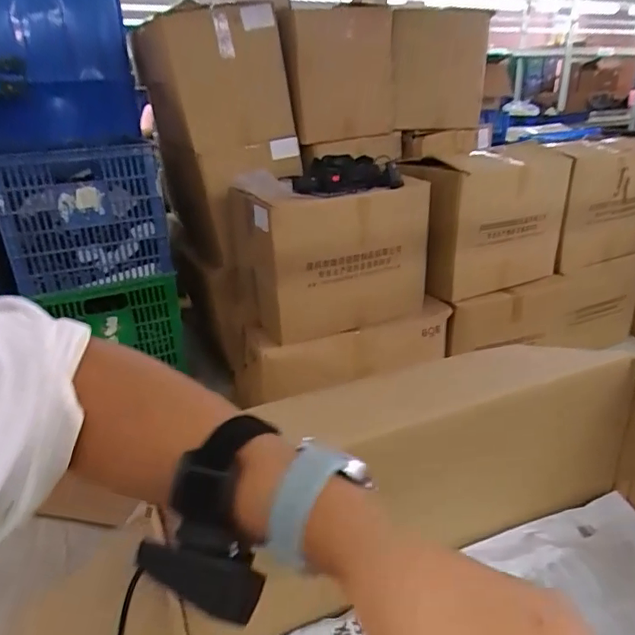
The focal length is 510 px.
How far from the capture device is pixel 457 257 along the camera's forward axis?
1.588m

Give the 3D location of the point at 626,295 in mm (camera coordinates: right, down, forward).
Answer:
(1179, -86, 1940)

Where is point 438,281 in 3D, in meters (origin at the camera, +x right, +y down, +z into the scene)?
(0.390, -0.116, 1.630)

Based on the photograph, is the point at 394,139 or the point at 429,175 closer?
the point at 429,175

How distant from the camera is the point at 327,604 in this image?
1.641 feet

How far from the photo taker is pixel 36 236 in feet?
4.781

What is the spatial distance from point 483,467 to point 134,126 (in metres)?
1.946

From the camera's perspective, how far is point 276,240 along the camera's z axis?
1.361 m

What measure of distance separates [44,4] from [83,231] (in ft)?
3.403

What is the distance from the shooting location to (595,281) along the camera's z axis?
1830 millimetres

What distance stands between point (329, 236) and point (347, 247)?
61 millimetres

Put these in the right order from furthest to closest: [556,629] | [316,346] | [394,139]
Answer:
[394,139] > [316,346] > [556,629]

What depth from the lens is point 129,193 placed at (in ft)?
5.103

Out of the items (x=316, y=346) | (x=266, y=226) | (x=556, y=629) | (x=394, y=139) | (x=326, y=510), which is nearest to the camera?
(x=556, y=629)

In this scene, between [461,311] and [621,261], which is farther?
[621,261]

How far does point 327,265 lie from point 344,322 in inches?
7.30

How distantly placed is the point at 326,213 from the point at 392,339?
1.442ft

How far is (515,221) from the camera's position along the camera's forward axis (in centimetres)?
155.7

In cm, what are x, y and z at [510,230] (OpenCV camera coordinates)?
(59.0, -26.6, 155.2)

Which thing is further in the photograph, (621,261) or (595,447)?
(621,261)

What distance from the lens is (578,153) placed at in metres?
1.661

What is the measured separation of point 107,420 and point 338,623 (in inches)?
12.76

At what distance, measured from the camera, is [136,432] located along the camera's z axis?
32.4 centimetres
